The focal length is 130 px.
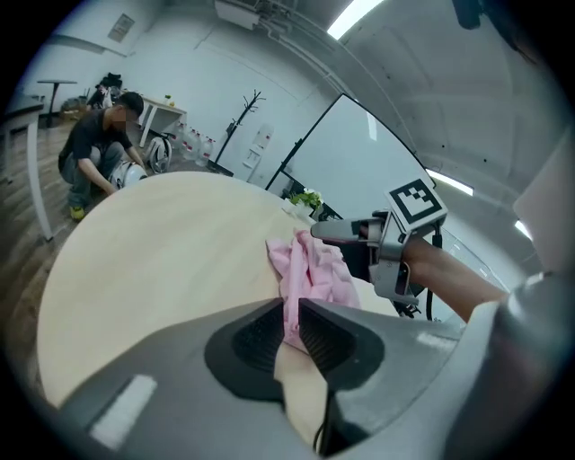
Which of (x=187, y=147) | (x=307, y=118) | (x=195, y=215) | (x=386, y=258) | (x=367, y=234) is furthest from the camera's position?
(x=307, y=118)

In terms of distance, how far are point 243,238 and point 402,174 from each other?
1356 mm

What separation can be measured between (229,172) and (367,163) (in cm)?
254.8

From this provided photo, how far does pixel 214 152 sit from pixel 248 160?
0.713 meters

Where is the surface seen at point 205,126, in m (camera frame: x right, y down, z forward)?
(-1.609, -2.036, 1.950)

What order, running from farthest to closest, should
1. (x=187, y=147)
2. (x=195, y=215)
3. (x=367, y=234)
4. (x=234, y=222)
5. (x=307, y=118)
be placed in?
1. (x=307, y=118)
2. (x=187, y=147)
3. (x=234, y=222)
4. (x=195, y=215)
5. (x=367, y=234)

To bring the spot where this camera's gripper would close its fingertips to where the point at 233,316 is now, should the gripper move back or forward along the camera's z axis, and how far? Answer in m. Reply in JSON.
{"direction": "back", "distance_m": 0.041}

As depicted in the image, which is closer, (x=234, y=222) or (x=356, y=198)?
(x=234, y=222)

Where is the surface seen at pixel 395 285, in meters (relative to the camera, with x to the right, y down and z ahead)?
(0.135, 0.067, 0.141)

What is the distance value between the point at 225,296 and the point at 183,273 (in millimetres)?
58

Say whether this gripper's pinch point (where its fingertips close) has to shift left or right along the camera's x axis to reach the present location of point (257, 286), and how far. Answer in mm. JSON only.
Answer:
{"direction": "left", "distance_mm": 56}

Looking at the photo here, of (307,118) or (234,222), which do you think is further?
(307,118)

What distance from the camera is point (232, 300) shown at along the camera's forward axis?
0.490ft

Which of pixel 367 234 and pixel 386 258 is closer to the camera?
pixel 386 258

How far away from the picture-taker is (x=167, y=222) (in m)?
0.163

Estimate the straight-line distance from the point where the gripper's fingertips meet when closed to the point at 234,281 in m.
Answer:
0.106

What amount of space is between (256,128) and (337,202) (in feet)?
7.518

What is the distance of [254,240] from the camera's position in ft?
0.916

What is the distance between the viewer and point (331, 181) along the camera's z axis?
108.3cm

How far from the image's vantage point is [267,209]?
46.3 cm

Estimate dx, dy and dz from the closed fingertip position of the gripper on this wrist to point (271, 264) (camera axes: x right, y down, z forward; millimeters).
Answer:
(-42, 7, 143)

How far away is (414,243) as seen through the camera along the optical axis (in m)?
0.131

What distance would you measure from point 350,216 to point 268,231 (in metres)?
1.008

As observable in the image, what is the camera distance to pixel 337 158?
1.006 metres

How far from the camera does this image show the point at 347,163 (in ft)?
3.294

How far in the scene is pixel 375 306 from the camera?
382 mm

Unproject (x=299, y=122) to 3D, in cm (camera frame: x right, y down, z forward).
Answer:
(20.1, -222.1, 229.6)
